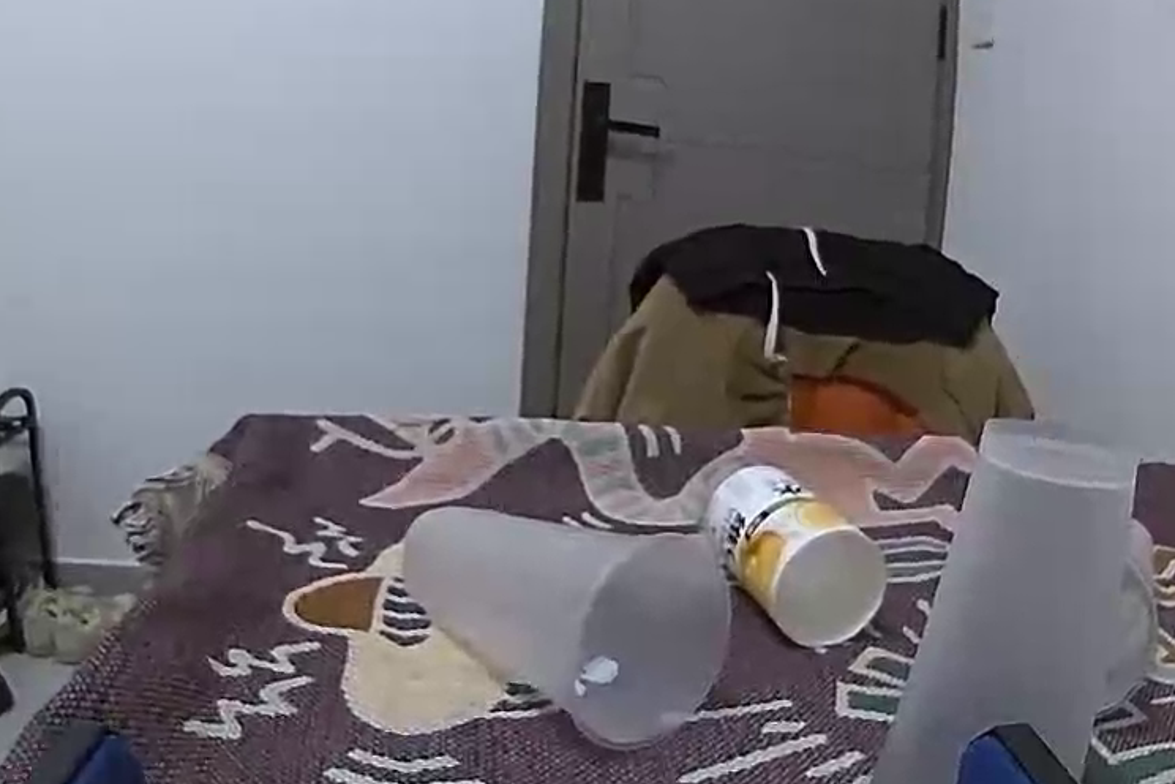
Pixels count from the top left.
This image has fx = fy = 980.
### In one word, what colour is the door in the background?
Grey

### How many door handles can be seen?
There is one door handle.

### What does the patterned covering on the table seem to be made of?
It seems to be made of woven fabric.

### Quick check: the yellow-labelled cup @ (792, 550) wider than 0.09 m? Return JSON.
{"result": false}

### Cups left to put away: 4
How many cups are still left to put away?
4 cups

